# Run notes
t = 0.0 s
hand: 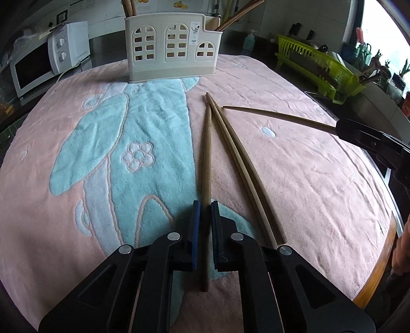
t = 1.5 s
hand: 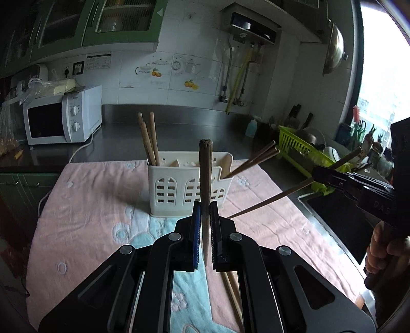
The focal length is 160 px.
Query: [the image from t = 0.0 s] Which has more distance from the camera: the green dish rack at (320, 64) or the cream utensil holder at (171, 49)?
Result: green dish rack
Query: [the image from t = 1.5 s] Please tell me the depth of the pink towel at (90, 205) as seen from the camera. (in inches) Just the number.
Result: 12.5
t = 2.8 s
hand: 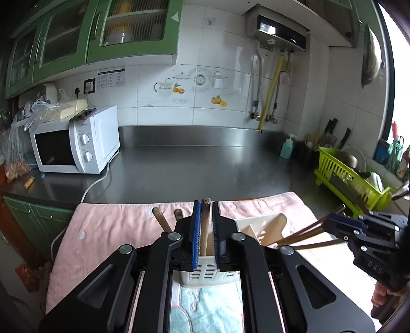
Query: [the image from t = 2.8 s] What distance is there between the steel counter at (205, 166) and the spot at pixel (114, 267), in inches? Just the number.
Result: 26.7
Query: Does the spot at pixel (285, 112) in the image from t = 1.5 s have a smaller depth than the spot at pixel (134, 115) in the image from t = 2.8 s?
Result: no
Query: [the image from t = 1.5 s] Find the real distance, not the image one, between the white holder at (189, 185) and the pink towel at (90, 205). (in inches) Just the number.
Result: 10.8
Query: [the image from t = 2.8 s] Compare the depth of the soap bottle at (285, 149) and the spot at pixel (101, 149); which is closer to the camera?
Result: spot at pixel (101, 149)
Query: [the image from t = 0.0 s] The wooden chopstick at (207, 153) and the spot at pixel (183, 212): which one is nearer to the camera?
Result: spot at pixel (183, 212)
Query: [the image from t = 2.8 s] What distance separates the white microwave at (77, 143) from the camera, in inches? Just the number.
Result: 18.1
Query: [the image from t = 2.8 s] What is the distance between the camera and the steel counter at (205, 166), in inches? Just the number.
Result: 28.7
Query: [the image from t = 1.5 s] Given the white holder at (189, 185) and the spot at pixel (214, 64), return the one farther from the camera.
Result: spot at pixel (214, 64)
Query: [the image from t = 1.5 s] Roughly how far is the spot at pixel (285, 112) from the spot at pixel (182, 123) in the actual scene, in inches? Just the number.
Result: 32.2
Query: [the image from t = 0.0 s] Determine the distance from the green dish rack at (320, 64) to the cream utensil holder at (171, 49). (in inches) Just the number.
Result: 24.4
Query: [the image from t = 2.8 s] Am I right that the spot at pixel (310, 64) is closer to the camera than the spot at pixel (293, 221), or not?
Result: no
